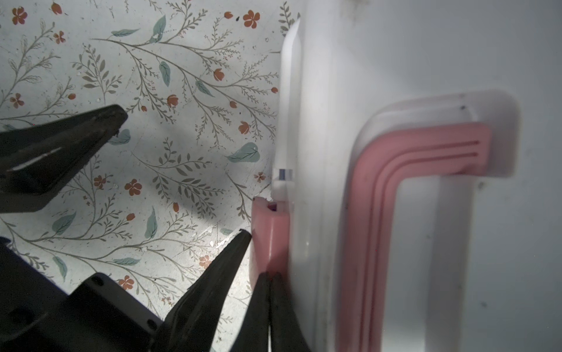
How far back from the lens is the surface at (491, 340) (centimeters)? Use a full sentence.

From the lens, the surface at (491, 340) is about 7.6 cm away.

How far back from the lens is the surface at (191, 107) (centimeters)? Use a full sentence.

From the lens, the surface at (191, 107) is about 20.1 cm away.

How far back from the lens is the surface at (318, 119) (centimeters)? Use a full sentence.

From the lens, the surface at (318, 119) is about 7.4 cm away.

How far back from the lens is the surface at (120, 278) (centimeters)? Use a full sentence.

From the lens, the surface at (120, 278) is about 21.0 cm away.

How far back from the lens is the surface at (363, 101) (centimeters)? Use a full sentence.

From the lens, the surface at (363, 101) is about 7.2 cm away.

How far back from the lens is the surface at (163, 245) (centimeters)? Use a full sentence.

From the lens, the surface at (163, 245) is about 20.8 cm away.

